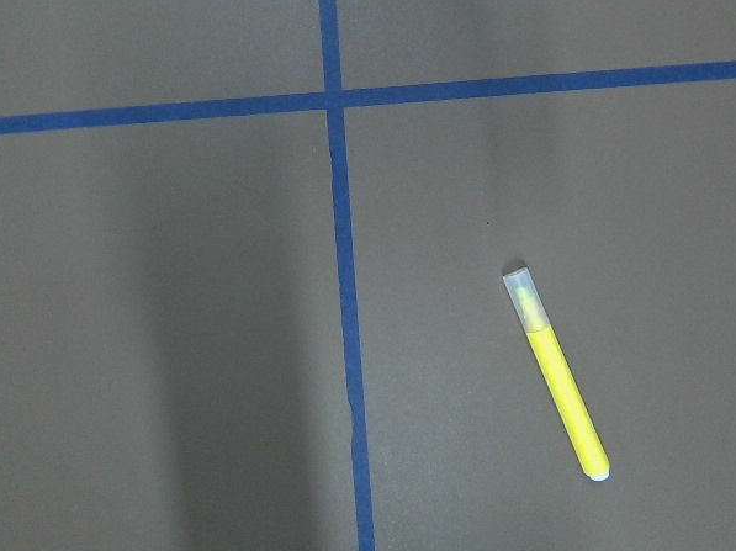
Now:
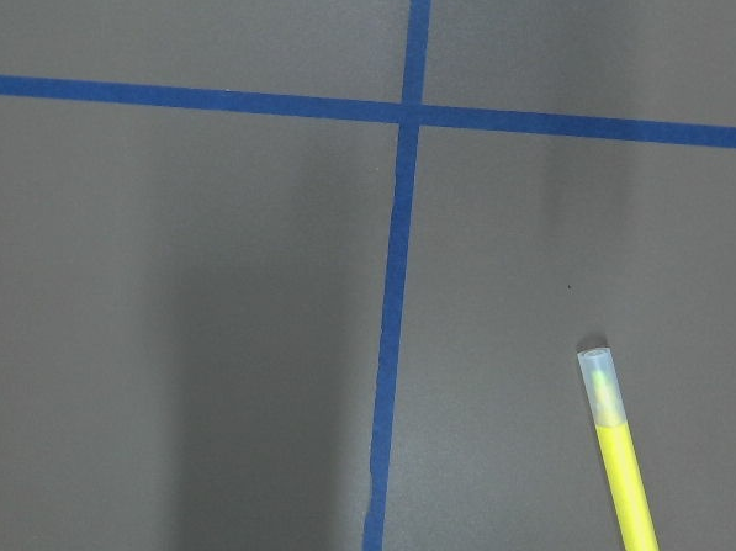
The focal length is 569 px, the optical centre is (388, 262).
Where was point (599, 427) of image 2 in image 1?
[528, 333]
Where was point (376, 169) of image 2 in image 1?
[313, 150]
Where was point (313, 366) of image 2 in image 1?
[287, 323]
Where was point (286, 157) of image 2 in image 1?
[236, 151]
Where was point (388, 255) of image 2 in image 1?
[335, 220]
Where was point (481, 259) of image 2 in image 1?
[412, 211]
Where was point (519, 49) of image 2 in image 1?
[415, 32]
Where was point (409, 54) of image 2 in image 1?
[325, 50]
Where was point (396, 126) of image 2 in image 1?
[324, 111]
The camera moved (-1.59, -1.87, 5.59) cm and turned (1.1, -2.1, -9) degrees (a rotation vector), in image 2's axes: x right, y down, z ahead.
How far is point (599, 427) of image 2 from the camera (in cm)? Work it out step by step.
Same point in image 1: (528, 333)
Lens distortion: small
Without the rotation = (528, 333) rotated by (-1.1, 2.1, 9) degrees = (537, 368)
Shift in x = 537 − 599 = -62 px
Pixels from centre = 537 − 388 = 149 px
Depth = (focal length × move right − pixels from centre × move ahead) / shift = (569 × (-1.59) − 149 × 5.59) / (-62) = (-904.71 − 832.91) / (-62) = -1737.62 / (-62) = 28.0 cm
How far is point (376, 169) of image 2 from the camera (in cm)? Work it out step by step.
Same point in image 1: (313, 150)
Lens distortion: small
Without the rotation = (313, 150) rotated by (-1.1, 2.1, 9) degrees = (352, 153)
Shift in x = 352 − 376 = -24 px
Pixels from centre = 352 − 388 = -36 px
Depth = (focal length × move right − pixels from centre × move ahead) / shift = (569 × (-1.59) − (-36) × 5.59) / (-24) = (-904.71 − (-201.24)) / (-24) = -703.47 / (-24) = 29.3 cm
